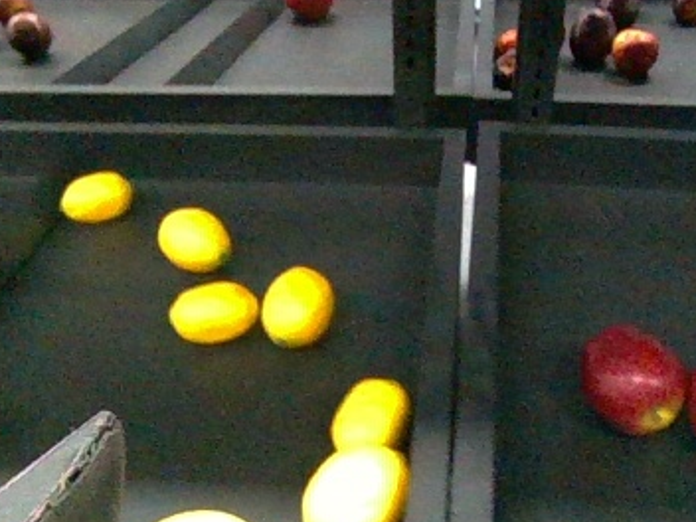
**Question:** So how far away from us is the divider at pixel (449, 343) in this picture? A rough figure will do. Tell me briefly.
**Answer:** 0.62 m, roughly.

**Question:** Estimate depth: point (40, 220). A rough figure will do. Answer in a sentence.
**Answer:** The camera is 0.96 m from point (40, 220).

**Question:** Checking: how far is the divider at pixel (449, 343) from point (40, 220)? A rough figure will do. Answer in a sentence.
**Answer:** The distance is about 0.57 m.

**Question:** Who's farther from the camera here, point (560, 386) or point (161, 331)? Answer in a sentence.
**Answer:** My answer is point (161, 331).

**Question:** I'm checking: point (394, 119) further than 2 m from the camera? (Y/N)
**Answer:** N

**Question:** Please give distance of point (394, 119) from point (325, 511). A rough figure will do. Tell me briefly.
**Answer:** About 0.56 m, straight-line.

